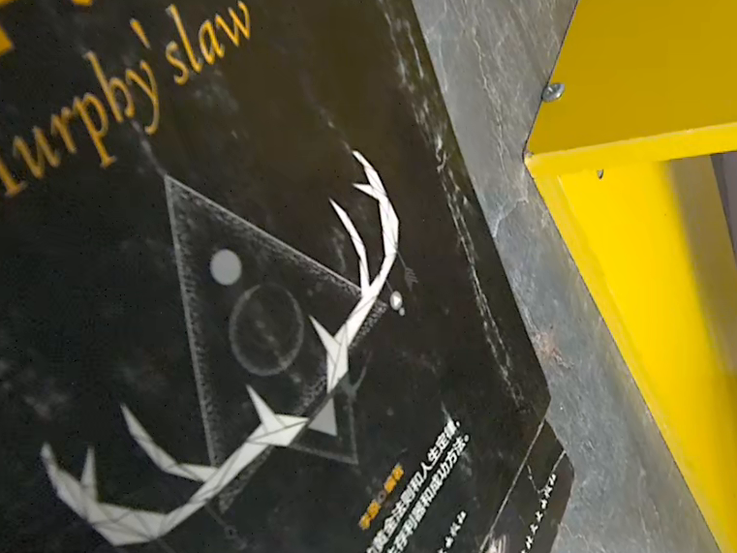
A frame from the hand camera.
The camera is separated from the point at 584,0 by 32 centimeters.
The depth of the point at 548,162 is 27 centimeters.
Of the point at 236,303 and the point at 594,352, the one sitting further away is the point at 594,352.
